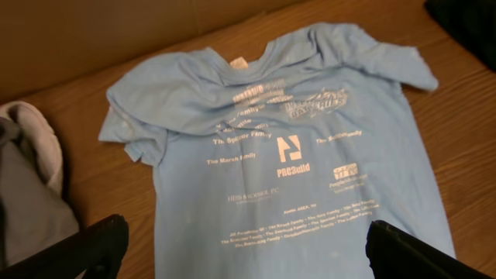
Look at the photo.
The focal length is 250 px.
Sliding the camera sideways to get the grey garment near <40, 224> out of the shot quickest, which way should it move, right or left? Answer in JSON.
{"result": "right"}
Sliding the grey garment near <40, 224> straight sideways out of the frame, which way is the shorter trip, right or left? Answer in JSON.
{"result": "left"}
